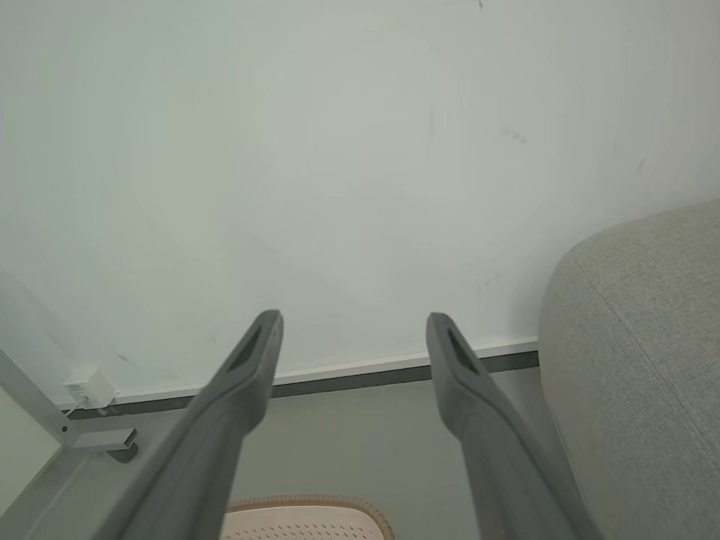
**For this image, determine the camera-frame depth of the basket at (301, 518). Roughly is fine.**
Roughly 45cm from the viewpoint.

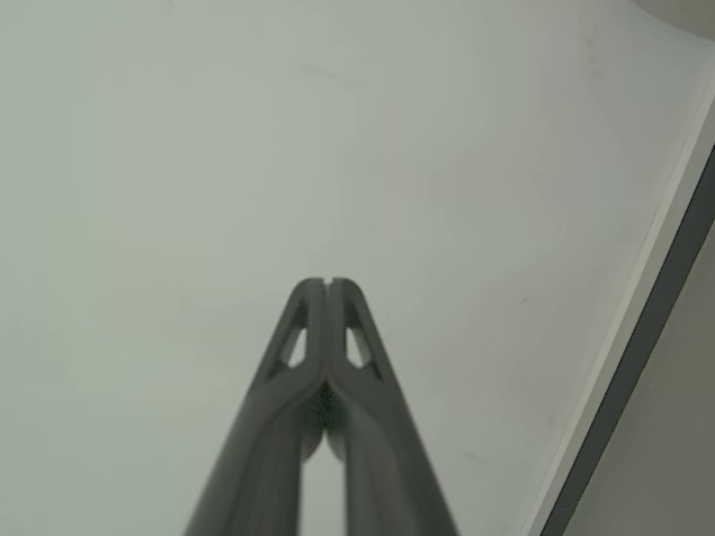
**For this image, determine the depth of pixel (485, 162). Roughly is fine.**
Roughly 58cm from the viewpoint.

